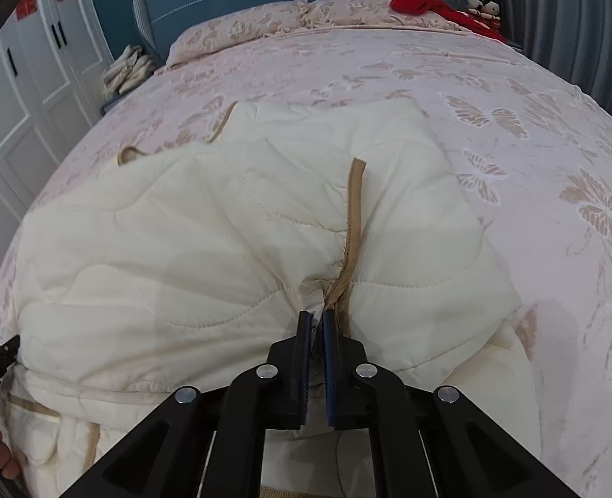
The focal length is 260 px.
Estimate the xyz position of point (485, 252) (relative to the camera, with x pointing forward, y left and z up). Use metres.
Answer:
(0.104, -0.085, -0.001)

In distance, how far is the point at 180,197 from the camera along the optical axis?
13.5cm

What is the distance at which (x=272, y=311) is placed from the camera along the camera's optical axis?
0.389ft

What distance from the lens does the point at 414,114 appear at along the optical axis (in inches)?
6.99

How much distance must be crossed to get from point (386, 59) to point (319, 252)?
1.673 feet

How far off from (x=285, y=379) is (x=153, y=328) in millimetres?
77

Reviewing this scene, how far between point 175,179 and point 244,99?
29.6cm

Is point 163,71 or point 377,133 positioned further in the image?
point 163,71

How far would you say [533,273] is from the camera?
128mm

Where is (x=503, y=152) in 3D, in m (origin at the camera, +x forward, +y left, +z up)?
(0.203, -0.203, 0.103)

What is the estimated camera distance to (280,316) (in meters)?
0.118

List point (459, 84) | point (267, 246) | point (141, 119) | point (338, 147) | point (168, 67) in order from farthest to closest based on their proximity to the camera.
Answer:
point (168, 67) > point (141, 119) > point (459, 84) > point (338, 147) > point (267, 246)

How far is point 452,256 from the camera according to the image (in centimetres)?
10.6

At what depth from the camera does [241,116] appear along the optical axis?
0.799 feet

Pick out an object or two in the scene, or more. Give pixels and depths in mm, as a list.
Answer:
- cream quilted jacket [241, 242]: 126 mm

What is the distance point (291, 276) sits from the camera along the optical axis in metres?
0.119

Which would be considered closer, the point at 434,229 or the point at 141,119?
the point at 434,229

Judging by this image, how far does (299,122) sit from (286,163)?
0.283 feet
